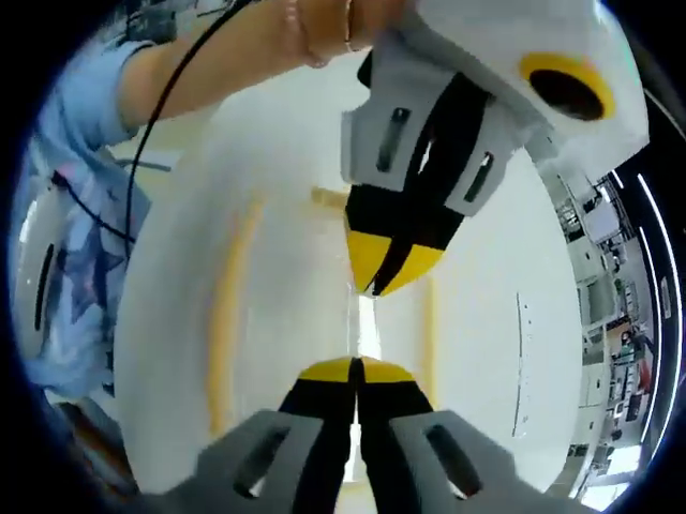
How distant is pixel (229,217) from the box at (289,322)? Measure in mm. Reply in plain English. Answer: Measured in 3D, the distance from the box at (289,322) to pixel (229,217) is 121 mm.
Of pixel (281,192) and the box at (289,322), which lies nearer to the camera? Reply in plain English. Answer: Of pixel (281,192) and the box at (289,322), the shallower in depth is the box at (289,322).
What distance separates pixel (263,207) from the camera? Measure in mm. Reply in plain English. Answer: Seen from the camera, pixel (263,207) lies at a depth of 218 mm.
